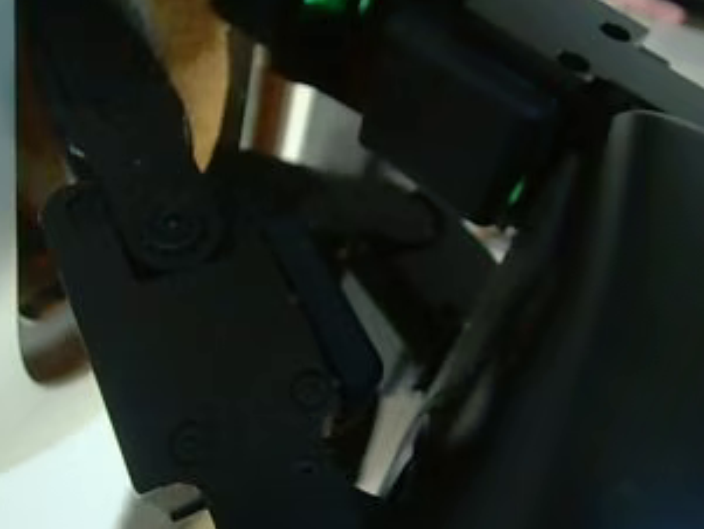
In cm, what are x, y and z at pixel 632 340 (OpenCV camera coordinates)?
(2.5, 0.7, 6.0)

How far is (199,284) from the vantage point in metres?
0.08

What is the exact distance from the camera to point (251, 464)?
0.07 metres

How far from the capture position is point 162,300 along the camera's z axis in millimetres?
79

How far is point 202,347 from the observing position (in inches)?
3.05

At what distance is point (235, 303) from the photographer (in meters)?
0.08

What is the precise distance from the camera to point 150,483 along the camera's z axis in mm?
72

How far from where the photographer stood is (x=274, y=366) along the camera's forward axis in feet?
0.25

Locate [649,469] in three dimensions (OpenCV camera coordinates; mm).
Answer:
(24, 17, 55)

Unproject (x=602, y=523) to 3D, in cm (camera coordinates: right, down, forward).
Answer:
(2.0, 2.0, 5.4)

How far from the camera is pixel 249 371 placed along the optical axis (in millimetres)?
76

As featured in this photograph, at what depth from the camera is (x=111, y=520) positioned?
58.5 cm
